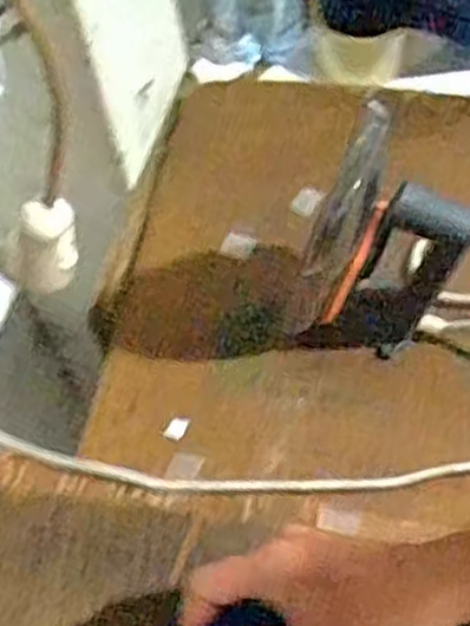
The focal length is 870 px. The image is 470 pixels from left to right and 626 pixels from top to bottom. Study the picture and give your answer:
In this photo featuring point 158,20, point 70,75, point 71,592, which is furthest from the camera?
point 158,20

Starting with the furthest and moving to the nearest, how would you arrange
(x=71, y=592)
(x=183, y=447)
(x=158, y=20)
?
(x=158, y=20)
(x=183, y=447)
(x=71, y=592)

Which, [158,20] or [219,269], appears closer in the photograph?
[219,269]

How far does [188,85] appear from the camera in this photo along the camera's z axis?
2.852ft

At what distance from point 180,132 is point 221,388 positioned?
0.962ft

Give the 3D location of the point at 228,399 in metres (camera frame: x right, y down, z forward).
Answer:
(-0.005, 0.067, 0.668)

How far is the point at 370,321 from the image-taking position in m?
0.67

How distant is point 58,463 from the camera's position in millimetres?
648

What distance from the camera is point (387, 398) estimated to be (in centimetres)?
65.5

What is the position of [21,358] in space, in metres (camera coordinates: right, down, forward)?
(-0.262, 0.060, 1.108)

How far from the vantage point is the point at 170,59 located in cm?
84.9

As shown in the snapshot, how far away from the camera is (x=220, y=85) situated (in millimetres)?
866

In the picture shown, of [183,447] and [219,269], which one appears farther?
[219,269]

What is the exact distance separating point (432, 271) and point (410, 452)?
13.6cm

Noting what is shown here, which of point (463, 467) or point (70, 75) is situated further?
point (70, 75)

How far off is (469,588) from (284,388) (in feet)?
0.90

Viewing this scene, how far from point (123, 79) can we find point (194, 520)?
1.287 feet

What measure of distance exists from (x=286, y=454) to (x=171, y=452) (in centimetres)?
8.5

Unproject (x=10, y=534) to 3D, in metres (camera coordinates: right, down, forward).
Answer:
(-0.161, 0.159, 0.623)

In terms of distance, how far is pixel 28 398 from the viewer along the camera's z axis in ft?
3.73

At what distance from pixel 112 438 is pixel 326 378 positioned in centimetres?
16.9

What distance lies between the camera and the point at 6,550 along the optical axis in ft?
2.02

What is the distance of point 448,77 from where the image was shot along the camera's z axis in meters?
0.84
